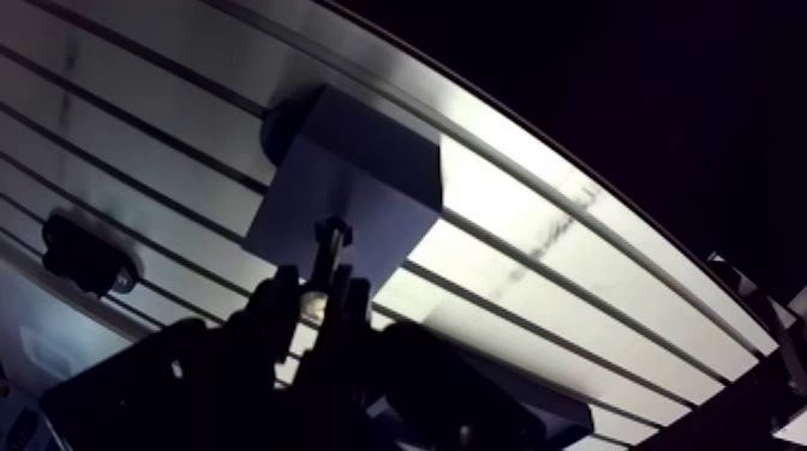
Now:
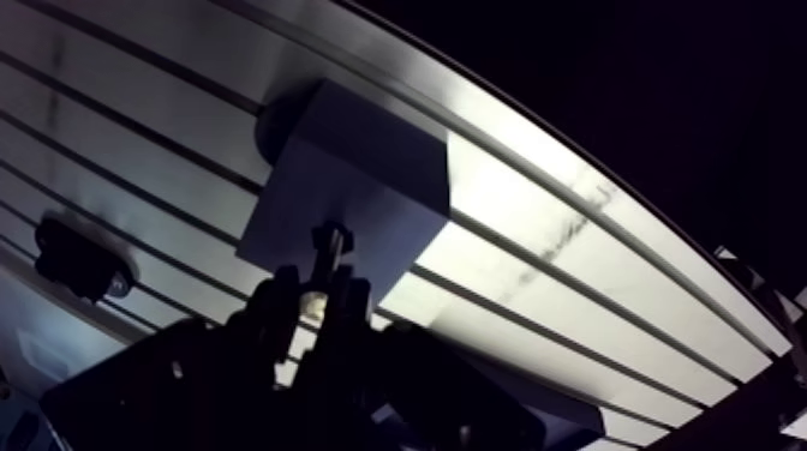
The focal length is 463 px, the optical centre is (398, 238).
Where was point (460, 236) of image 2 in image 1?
[453, 235]
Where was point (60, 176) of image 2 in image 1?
[69, 174]
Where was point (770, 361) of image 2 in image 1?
[756, 360]
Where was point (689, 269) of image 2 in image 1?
[673, 268]
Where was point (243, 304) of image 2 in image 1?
[244, 303]
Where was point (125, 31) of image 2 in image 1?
[138, 36]
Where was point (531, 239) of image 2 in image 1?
[520, 237]
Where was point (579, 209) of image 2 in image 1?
[565, 209]
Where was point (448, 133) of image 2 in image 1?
[441, 136]
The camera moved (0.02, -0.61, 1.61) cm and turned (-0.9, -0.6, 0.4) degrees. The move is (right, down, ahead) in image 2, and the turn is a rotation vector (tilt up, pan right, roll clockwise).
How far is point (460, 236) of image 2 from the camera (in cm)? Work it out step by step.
Match in image 1: (453, 235)
Lens distortion: small
With the camera's turn undone = (453, 235) rotated by (0.9, 0.6, -0.4) degrees = (458, 227)
Shift in y = 227 - 236 = -9 px, too small to triangulate
Depth by eye ≈ 28.4 cm
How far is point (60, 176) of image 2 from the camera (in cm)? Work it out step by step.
Match in image 1: (69, 174)
Lens distortion: too large to triangulate
Depth by eye ≈ 27.5 cm
